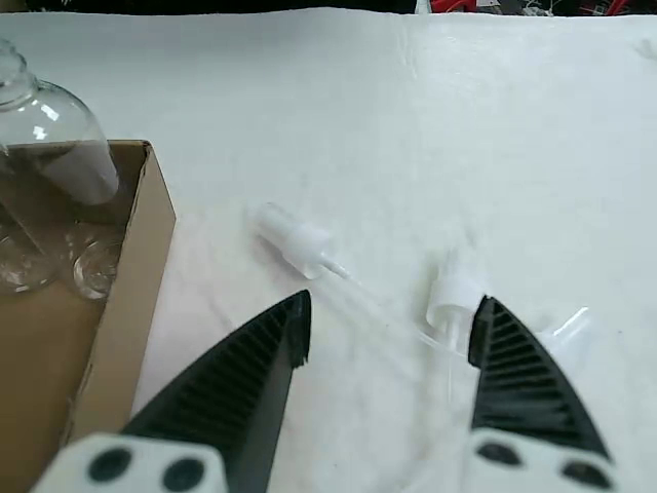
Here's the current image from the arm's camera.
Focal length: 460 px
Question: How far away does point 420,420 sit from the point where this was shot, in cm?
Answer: Roughly 18.1cm.

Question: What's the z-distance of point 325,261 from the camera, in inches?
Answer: I'd estimate 8.1in.

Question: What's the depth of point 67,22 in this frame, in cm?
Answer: 34.3cm from the camera.

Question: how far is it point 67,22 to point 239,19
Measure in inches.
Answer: About 5.0in, straight-line.

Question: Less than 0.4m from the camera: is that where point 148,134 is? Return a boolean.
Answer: true

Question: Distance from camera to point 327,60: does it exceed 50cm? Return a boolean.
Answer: false

